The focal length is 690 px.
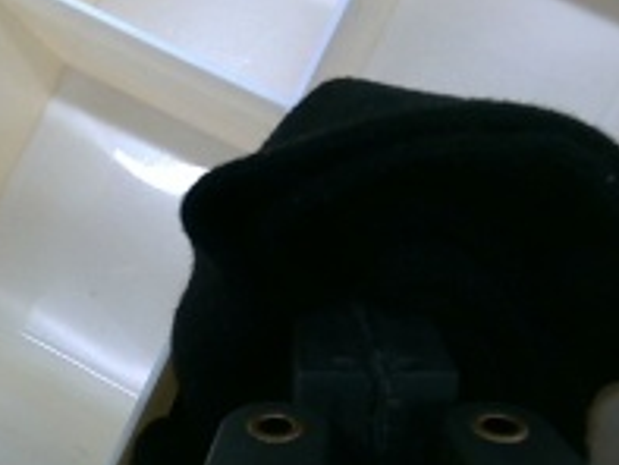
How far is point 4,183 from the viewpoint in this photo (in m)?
0.142

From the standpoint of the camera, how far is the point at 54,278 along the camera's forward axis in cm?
14.1

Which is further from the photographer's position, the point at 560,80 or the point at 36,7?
the point at 560,80

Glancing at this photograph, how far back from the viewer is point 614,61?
0.141 metres

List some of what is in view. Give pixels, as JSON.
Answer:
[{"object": "black cloth", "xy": [438, 252]}]

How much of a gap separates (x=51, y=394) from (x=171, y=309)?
31mm

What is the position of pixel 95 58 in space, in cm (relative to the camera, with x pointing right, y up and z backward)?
(-3.9, 3.2, -12.5)

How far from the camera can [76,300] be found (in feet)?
0.460

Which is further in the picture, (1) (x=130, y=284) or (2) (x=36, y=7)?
(1) (x=130, y=284)

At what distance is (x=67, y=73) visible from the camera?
144mm

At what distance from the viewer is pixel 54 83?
14.3 cm

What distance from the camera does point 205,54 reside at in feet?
0.476

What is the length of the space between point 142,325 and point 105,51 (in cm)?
5.5

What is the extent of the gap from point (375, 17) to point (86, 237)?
2.88 inches

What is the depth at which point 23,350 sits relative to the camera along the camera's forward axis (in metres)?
0.139

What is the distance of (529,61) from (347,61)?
0.038 m

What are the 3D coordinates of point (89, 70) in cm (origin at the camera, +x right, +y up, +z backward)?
(-4.5, 3.3, -13.9)
